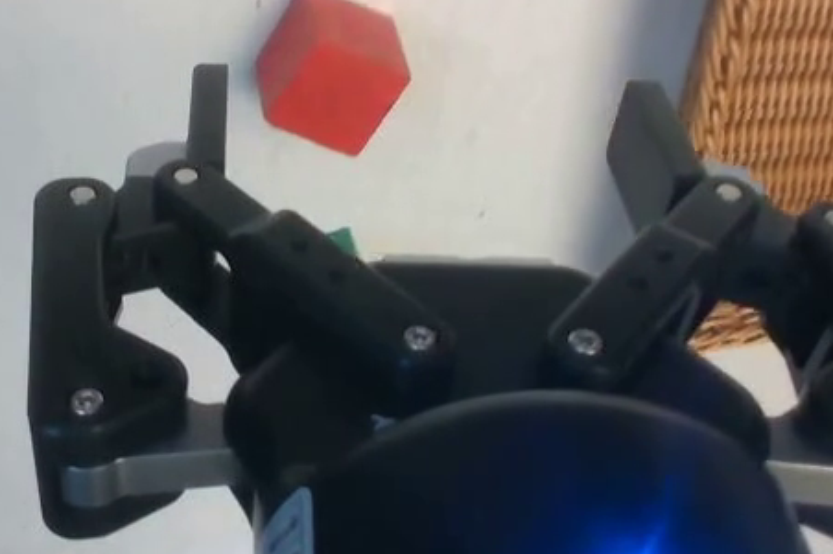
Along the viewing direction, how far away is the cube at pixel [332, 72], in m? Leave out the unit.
0.479
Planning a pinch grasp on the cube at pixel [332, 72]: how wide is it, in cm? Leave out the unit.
6.7
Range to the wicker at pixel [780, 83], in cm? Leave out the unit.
54.9
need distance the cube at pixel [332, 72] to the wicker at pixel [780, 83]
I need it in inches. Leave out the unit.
9.1
